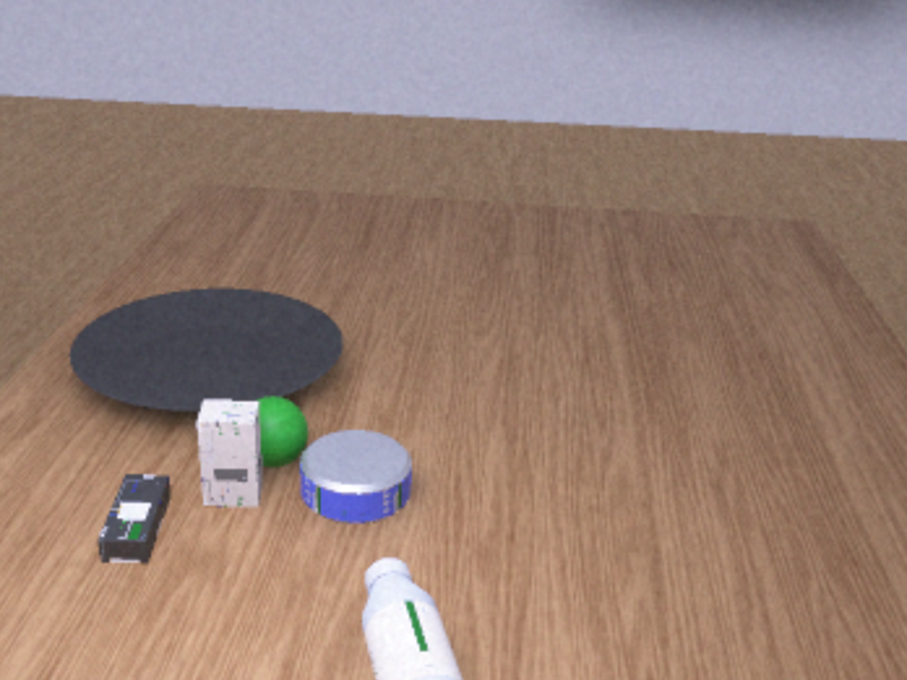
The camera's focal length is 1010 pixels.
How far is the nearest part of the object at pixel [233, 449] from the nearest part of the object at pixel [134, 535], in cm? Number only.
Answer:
2.7
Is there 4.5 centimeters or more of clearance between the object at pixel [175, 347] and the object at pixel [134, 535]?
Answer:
Yes
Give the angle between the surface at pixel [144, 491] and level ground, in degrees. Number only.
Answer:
1
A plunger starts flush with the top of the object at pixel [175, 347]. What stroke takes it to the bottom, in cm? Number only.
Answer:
2.3
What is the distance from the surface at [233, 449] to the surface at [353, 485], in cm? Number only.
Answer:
9.2
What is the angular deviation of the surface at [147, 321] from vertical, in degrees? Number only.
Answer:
62
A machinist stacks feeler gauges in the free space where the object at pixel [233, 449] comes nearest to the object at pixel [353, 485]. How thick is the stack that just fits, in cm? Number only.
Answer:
3.1
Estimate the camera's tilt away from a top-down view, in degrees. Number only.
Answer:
64
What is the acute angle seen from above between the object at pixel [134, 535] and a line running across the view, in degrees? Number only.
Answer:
87
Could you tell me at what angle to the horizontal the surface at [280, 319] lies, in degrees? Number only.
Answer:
28
